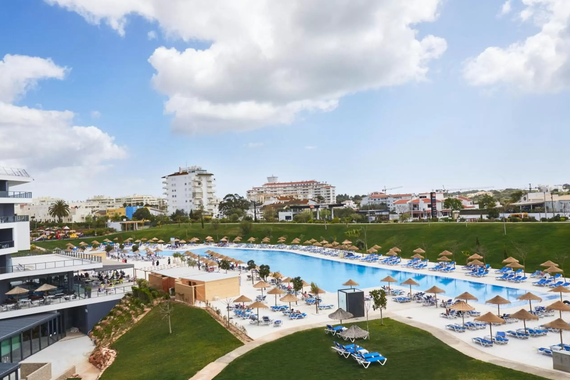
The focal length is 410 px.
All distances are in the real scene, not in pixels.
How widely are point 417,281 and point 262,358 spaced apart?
2384 centimetres

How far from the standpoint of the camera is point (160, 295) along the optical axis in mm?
33035

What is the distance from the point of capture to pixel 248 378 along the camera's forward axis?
17.7 metres

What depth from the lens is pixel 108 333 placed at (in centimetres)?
2884

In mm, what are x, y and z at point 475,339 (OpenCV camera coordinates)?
(9351, 7388, 20722)

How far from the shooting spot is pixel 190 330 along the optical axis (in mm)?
25479

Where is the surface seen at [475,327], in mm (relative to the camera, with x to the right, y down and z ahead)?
(10363, 7508, 22908)

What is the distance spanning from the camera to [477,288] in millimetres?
35045

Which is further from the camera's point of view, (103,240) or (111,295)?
(103,240)

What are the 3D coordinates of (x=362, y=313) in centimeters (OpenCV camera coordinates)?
(464, 745, 2519)

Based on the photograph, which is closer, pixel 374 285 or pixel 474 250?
pixel 374 285

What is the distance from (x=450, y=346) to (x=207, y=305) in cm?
1645

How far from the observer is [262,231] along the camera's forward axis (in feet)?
260

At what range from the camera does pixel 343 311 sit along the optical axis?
21.9 m

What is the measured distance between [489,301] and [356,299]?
776 cm

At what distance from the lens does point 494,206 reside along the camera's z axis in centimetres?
7979

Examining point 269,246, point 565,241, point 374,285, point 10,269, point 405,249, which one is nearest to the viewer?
point 10,269

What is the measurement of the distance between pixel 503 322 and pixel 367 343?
786 cm

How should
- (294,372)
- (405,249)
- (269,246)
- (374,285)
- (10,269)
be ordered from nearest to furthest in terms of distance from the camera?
(294,372) → (10,269) → (374,285) → (405,249) → (269,246)

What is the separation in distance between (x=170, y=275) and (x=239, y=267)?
13.7m

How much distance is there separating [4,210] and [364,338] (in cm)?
2820

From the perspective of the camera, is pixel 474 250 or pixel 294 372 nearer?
pixel 294 372

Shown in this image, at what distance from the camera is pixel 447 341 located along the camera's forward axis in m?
20.6
